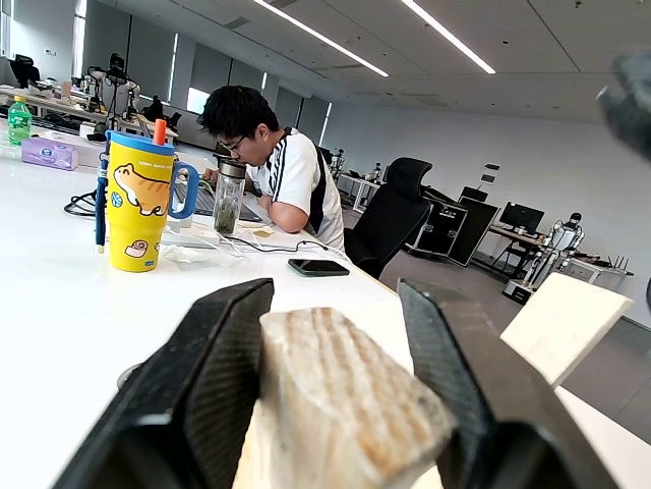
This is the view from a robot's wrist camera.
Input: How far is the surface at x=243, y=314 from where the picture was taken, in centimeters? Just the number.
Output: 7
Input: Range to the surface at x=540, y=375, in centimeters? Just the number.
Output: 6
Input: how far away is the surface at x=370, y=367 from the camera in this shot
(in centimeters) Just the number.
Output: 6
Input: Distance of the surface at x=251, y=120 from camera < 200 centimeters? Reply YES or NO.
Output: YES.
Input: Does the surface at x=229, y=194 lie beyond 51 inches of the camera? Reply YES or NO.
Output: NO.
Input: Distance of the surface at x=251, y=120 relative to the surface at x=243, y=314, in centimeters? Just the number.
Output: 113
